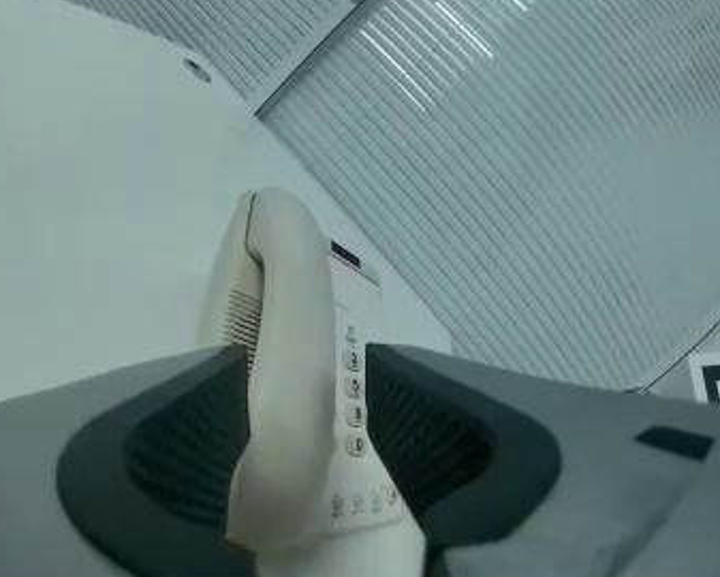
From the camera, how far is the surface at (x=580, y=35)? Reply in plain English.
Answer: The distance between the lens and the surface at (x=580, y=35) is 17.8 inches.
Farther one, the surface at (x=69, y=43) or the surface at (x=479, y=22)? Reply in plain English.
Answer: Seen from the camera, of the surface at (x=69, y=43) and the surface at (x=479, y=22) the further one is the surface at (x=479, y=22).
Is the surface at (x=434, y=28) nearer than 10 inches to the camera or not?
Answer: No.
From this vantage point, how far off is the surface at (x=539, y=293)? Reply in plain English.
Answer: In this image, the depth of the surface at (x=539, y=293) is roughly 26.5 inches.
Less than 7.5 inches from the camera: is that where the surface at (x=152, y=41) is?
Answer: No.
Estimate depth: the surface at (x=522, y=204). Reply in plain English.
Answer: From the lens, the surface at (x=522, y=204) is about 23.8 inches away.
